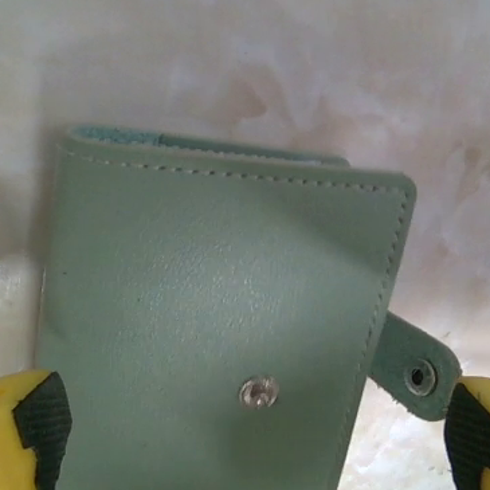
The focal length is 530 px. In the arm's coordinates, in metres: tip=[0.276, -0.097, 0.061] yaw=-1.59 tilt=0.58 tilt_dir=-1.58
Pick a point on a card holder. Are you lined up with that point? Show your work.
Card holder: at (214, 337)
Where the gripper would land: (201, 336)
Error right in the picture ≈ 0.003 m
Error up in the picture ≈ -0.001 m
Picture right, in the arm's axes = (cos(yaw), sin(yaw)) = (cos(-1.59), sin(-1.59)) = (-0.019, -1.000)
Picture up, in the arm's axes = (-sin(yaw), cos(yaw)) = (1.000, -0.019)
Move = error right · picture right + error up · picture up = 0.003 · (-0.019, -1.000) + (-0.001) · (1.000, -0.019) = (-0.001, -0.003) m
New position = tip + move = (0.276, -0.097) + (-0.001, -0.003) = (0.275, -0.100) m
Distance to move = √((-0.001)² + (-0.003)²) = 0.003 m
Lined up (within 0.02 m)? 0.003 < 0.02, so yes
